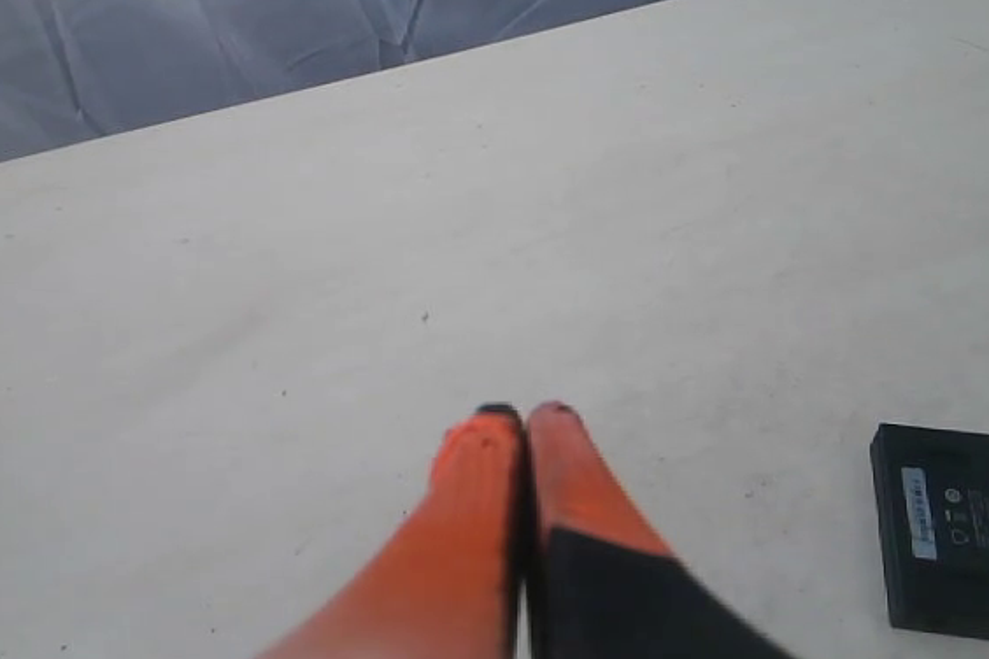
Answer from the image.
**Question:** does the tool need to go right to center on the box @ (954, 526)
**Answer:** yes

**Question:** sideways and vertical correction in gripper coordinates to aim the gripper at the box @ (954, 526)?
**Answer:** right 17.8 centimeters / down 16.7 centimeters

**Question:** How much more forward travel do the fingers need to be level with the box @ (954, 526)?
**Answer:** 19.5 centimeters

